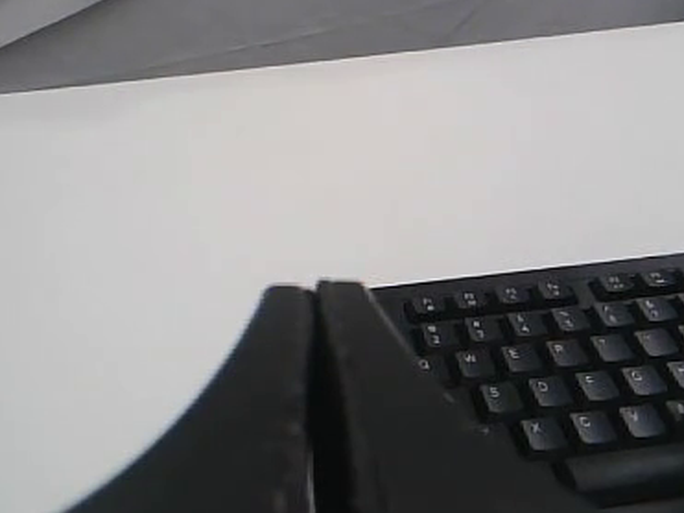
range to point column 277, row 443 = 8 centimeters
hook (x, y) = no hook visible
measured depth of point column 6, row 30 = 90 centimeters
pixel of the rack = not in view
